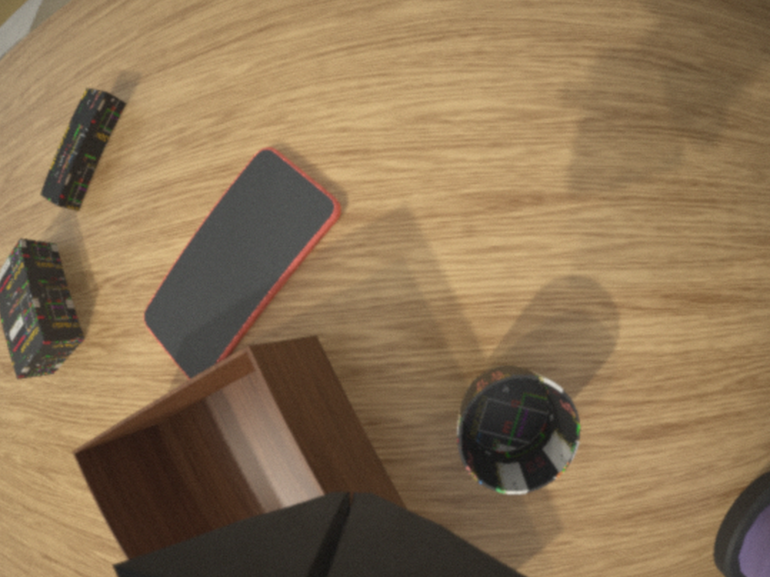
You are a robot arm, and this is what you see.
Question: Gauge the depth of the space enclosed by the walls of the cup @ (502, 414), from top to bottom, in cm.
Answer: 4.9

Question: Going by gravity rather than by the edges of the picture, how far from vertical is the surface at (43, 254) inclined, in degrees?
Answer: 0

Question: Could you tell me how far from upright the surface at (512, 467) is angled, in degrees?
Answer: 3

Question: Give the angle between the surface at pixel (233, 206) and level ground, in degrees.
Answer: 0

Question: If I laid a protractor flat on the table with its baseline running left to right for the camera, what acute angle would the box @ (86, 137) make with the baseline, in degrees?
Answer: 65

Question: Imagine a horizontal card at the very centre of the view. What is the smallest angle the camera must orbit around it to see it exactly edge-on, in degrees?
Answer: 80

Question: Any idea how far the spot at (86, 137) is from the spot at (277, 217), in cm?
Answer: 19.6

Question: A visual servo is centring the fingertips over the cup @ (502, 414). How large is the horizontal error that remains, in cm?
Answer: 5.3

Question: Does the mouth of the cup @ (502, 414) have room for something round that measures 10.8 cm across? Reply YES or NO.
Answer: NO

